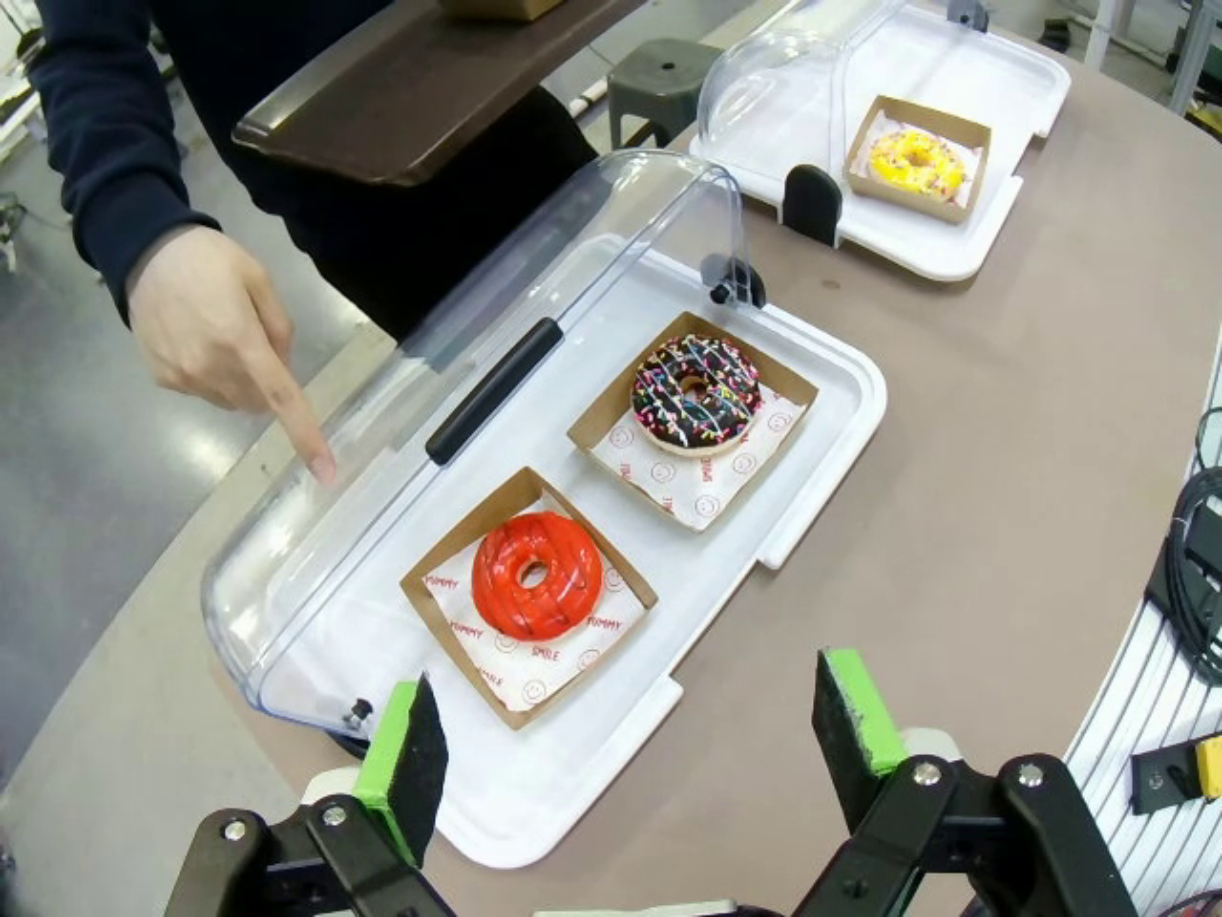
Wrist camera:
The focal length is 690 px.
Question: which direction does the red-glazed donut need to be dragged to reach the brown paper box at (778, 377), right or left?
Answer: right

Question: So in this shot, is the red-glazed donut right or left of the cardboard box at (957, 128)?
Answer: left

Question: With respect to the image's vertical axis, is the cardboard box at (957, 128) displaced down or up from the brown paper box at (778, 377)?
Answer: up

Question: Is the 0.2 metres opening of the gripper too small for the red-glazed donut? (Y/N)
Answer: N

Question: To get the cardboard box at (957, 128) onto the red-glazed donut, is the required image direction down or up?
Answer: down

